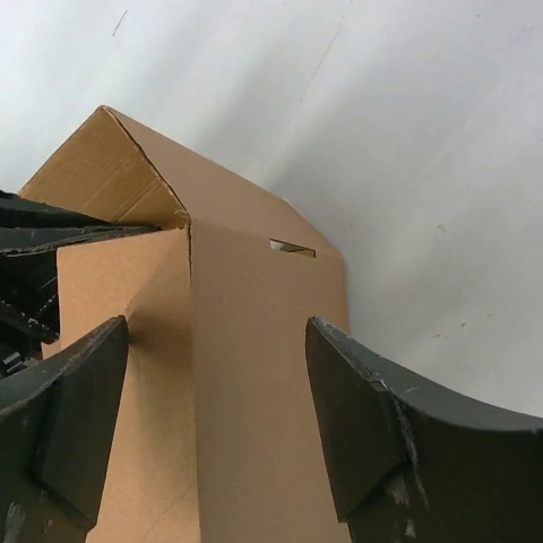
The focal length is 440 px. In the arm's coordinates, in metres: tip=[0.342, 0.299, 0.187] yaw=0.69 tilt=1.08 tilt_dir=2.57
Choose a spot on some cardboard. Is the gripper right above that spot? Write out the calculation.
Cardboard: at (216, 463)
Going straight down, the gripper lands at: (216, 324)
Error right in the picture ~ 0.001 m
Error up in the picture ~ -0.045 m
Picture right, in the arm's axes = (cos(yaw), sin(yaw)) = (cos(0.69), sin(0.69)) = (0.771, 0.637)
Picture up, in the arm's axes = (-sin(yaw), cos(yaw)) = (-0.637, 0.771)
Move = error right * picture right + error up * picture up = 0.001 * (0.771, 0.637) + (-0.045) * (-0.637, 0.771) = (0.029, -0.034) m
Goal = tip + move = (0.342, 0.299) + (0.029, -0.034) = (0.371, 0.265) m
Length of the move = sqrt(0.029**2 + (-0.034)**2) = 0.045 m
Lined up (within 0.02 m)? 0.045 >= 0.02, so no
